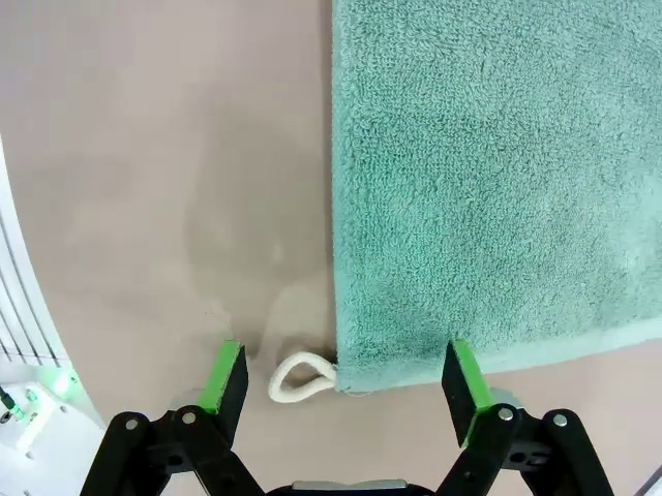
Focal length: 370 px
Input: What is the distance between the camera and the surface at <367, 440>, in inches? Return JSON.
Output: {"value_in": 7}
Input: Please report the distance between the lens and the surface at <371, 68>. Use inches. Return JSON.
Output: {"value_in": 4}
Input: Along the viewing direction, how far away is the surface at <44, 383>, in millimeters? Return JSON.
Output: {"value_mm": 318}
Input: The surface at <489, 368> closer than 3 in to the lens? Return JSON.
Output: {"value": false}
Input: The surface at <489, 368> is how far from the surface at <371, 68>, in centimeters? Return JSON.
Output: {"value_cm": 14}
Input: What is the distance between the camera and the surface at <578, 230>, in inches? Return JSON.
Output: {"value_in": 5}
